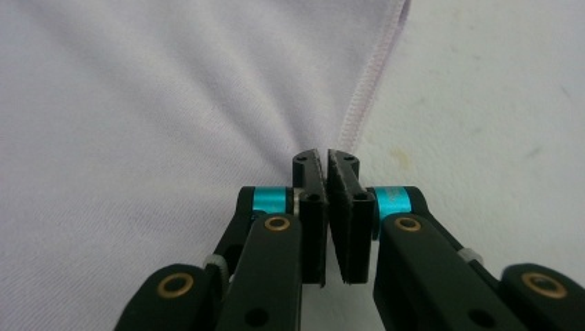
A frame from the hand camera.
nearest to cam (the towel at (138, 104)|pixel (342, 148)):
pixel (342, 148)
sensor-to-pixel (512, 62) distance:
14.8 cm
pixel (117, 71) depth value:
15.6 cm
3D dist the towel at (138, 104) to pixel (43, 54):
7.5 cm
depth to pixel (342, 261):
7.9 cm
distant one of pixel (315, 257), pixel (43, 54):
pixel (43, 54)
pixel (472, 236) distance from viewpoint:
10.7 cm
